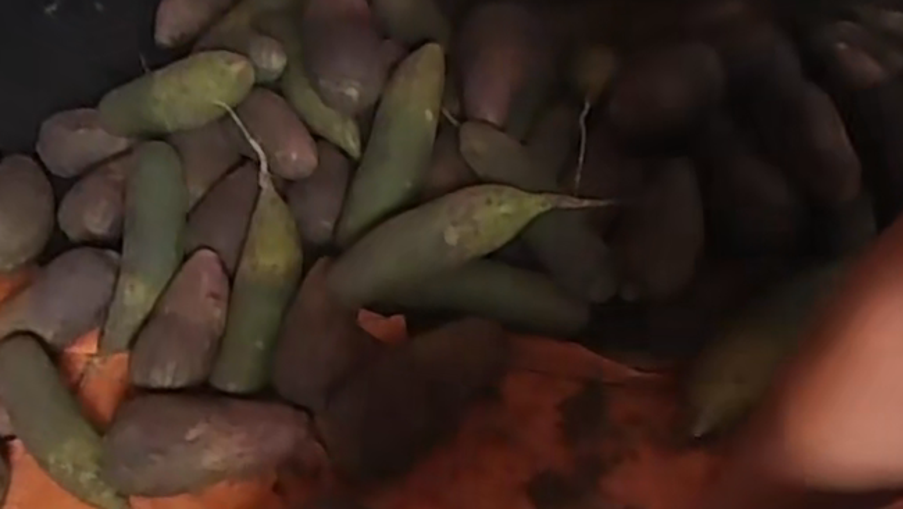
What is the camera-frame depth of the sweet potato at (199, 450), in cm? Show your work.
Opposite edges: (102, 451), (323, 451)
Physical size across the view ≈ 17.5 cm
Size in the image = 323 − 102 = 221 px
Focal length ≈ 910 px
Depth = focal length × physical size / size in the image = 910 × 17.5 / 221 = 72.1 cm
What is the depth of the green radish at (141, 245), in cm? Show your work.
Opposite edges: (156, 140), (122, 350)
Physical size across the view ≈ 18.8 cm
Size in the image = √((156 − 122)² + (350 − 140)²) = 213 px
Depth = focal length × physical size / size in the image = 910 × 18.8 / 213 = 80.3 cm
